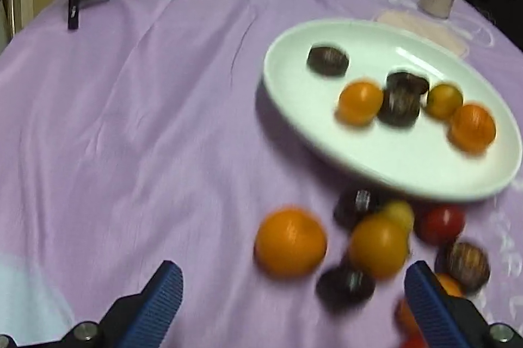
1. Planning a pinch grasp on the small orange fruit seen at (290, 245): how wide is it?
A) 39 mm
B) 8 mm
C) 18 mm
A)
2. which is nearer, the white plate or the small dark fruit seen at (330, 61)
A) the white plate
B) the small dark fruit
A)
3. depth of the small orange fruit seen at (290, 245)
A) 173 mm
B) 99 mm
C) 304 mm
A)
